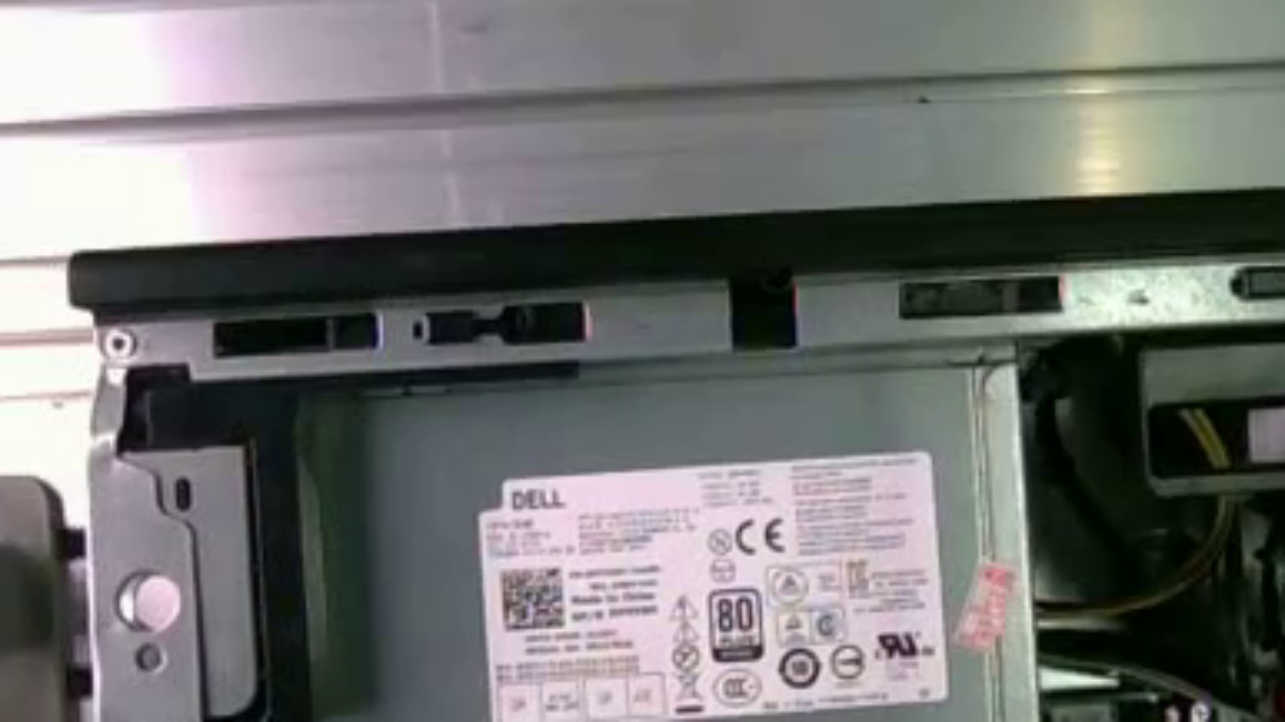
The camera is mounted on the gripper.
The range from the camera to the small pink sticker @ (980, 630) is 22.5 centimetres.
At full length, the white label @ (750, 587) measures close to 7.7 centimetres.
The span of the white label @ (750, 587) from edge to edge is 4.2 centimetres.
